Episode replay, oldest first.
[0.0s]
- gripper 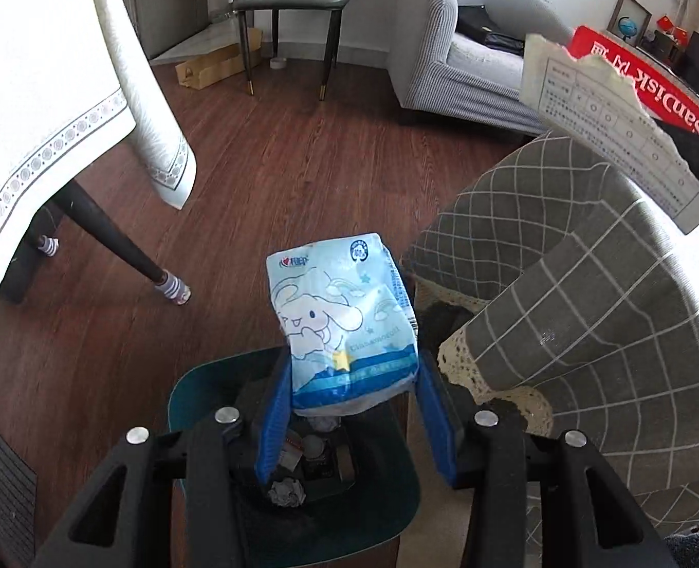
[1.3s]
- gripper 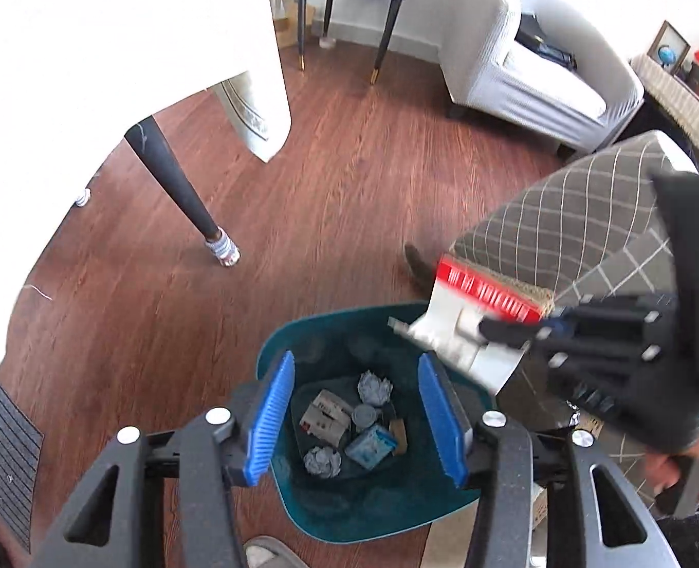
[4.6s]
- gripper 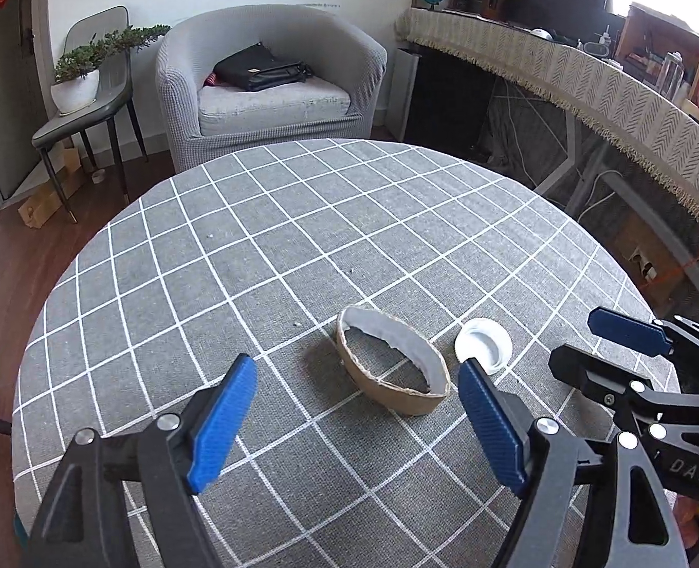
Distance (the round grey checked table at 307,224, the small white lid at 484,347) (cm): 14
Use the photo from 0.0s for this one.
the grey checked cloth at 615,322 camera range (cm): 14
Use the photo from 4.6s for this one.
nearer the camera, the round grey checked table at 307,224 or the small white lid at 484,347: small white lid
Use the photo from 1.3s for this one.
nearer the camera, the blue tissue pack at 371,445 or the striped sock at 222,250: blue tissue pack
